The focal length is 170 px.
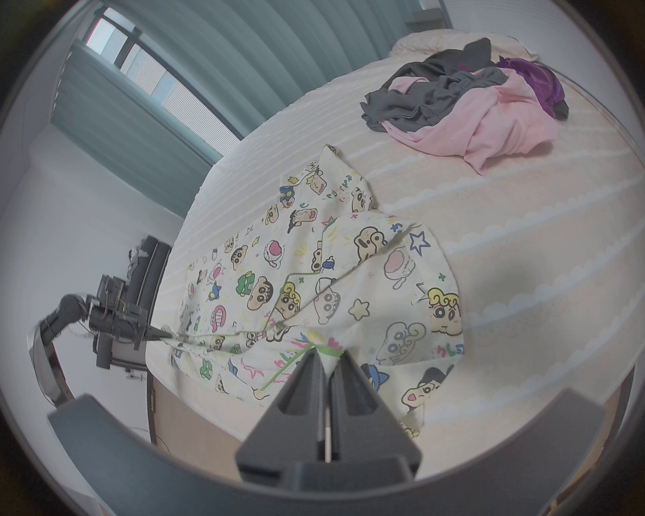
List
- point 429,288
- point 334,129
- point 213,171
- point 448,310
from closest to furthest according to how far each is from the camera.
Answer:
1. point 448,310
2. point 429,288
3. point 334,129
4. point 213,171

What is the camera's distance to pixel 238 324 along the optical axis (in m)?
0.262

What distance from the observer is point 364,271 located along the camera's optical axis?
194 millimetres

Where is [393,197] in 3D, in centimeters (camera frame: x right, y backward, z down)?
(9.7, -21.9, -8.3)

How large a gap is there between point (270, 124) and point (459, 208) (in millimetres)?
1058

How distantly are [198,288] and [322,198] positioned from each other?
1.309 feet

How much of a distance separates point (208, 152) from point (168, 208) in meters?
1.249

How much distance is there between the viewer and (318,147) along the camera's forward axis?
1.254ft

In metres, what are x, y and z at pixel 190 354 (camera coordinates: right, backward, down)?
(-0.283, -0.288, 0.207)

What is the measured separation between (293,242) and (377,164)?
0.616 ft

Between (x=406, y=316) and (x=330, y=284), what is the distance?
9.5 centimetres

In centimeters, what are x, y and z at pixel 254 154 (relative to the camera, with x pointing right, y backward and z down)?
(-29.4, -65.8, -44.9)

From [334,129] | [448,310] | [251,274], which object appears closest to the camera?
[448,310]

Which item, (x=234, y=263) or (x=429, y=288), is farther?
(x=234, y=263)

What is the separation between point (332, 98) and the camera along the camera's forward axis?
0.540m

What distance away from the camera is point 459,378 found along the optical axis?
0.356ft

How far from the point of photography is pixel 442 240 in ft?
0.546

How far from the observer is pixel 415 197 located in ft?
0.663

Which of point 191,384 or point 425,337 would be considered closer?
point 425,337

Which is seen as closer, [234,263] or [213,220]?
[234,263]

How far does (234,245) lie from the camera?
1.247ft

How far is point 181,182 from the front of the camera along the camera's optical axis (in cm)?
161.4

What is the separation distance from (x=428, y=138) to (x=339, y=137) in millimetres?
226
